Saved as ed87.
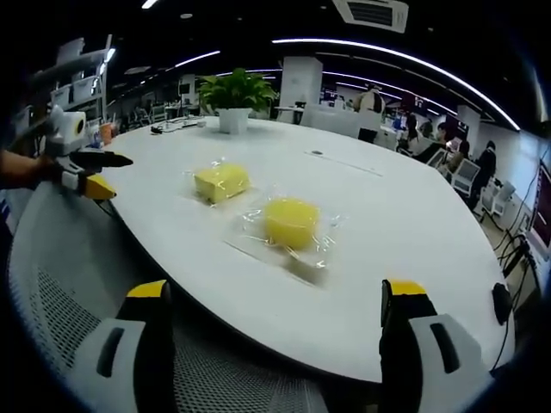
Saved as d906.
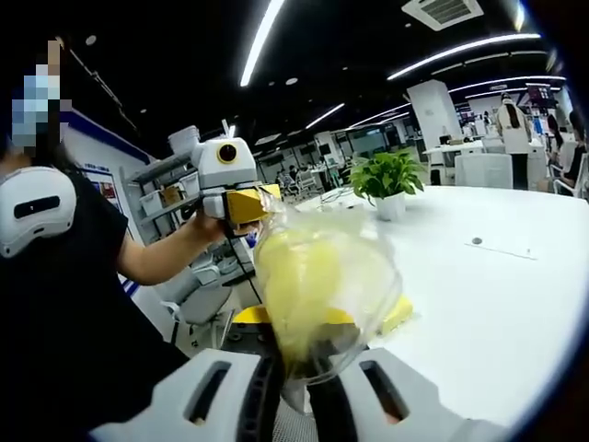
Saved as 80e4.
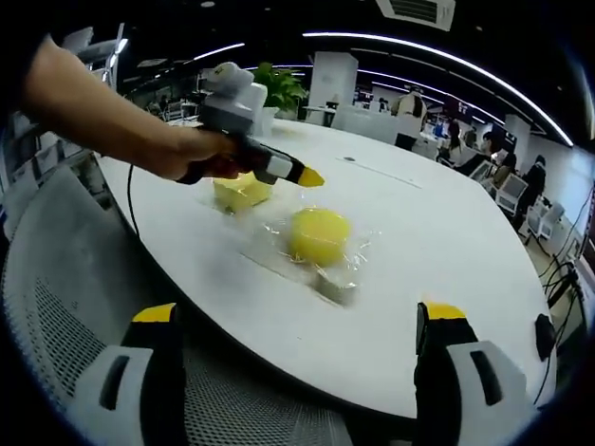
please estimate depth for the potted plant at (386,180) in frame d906 71.0 cm
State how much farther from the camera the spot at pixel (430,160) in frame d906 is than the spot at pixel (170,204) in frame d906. 175.9 cm
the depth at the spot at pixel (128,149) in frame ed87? 63.3 cm
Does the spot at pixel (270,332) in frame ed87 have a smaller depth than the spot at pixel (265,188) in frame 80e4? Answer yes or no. Yes
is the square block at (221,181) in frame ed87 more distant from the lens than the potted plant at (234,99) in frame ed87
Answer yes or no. No
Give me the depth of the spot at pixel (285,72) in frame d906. 267.8 cm
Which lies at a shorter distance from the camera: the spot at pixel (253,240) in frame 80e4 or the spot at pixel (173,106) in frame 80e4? The spot at pixel (253,240) in frame 80e4
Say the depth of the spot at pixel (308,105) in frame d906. 441.1 cm
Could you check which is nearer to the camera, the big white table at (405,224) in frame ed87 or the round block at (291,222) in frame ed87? The round block
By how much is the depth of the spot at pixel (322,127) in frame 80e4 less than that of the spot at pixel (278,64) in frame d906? 129.5 cm
